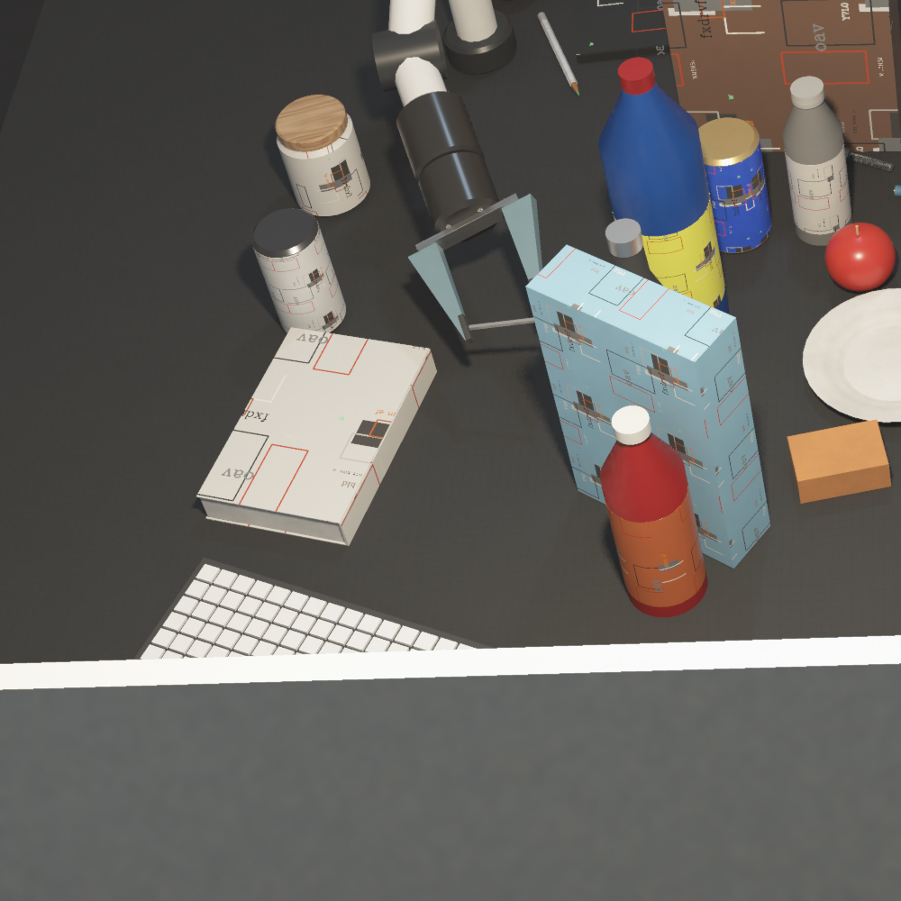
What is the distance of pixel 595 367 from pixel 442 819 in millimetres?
516

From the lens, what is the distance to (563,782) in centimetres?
155.3

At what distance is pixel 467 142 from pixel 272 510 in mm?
390

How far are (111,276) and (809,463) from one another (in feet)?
2.600

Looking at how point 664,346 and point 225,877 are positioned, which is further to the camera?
point 664,346

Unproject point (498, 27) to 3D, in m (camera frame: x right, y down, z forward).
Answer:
(0.051, -0.450, 2.570)

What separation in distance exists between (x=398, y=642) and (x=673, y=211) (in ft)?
1.468

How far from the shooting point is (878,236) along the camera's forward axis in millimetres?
2224

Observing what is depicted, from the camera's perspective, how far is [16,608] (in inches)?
87.19

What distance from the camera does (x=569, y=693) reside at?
4.841ft

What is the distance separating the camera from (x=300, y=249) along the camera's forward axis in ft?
7.475

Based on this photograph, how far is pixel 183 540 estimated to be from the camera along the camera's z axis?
2.228 m

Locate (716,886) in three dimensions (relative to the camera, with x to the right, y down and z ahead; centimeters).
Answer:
(18.0, 29.4, 162.9)

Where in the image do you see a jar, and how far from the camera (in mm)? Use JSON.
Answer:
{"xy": [322, 155], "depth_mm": 2412}

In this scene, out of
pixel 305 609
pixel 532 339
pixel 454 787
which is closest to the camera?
pixel 454 787

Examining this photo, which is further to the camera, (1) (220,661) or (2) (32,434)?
(2) (32,434)

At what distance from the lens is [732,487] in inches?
79.35

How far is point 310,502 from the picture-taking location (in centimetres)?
218.2
